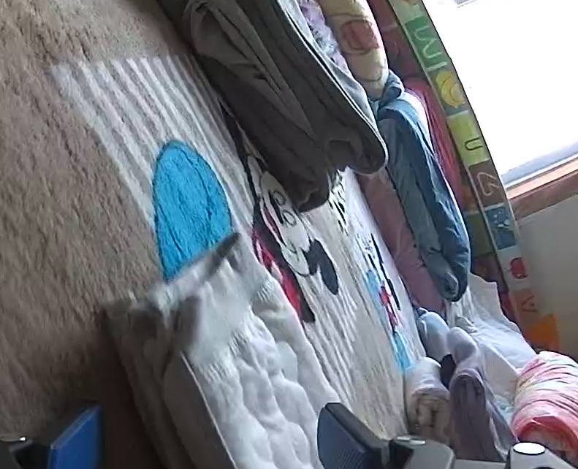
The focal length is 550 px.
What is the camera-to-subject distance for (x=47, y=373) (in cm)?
13.5

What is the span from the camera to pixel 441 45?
5.259ft

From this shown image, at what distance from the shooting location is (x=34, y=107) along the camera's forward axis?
0.18 metres

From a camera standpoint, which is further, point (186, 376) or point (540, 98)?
point (540, 98)

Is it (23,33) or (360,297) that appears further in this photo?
(360,297)

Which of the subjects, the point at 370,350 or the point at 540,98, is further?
the point at 540,98

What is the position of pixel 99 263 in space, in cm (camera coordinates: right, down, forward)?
(-6.5, 0.9, 17.9)

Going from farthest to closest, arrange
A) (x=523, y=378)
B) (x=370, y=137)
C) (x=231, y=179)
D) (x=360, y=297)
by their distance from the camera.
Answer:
(x=523, y=378) > (x=360, y=297) > (x=370, y=137) > (x=231, y=179)

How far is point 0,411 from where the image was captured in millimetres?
113

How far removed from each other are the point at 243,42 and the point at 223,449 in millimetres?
341

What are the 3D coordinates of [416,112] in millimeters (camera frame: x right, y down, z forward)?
(336, -320, 1373)

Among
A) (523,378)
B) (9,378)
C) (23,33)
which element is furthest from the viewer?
(523,378)

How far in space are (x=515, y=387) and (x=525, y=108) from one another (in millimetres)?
998

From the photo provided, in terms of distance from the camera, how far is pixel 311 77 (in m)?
0.47

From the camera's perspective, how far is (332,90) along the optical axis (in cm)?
47.6

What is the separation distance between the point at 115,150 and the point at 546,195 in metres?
1.86

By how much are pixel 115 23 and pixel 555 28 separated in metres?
1.85

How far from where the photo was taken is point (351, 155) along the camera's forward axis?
515mm

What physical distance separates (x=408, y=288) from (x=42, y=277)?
1276 millimetres

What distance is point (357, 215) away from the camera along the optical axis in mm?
973

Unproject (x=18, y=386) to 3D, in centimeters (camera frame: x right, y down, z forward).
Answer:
(-6.8, 3.8, 12.2)

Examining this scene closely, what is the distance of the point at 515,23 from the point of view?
1.69 m

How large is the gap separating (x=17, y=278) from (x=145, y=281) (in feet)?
0.22
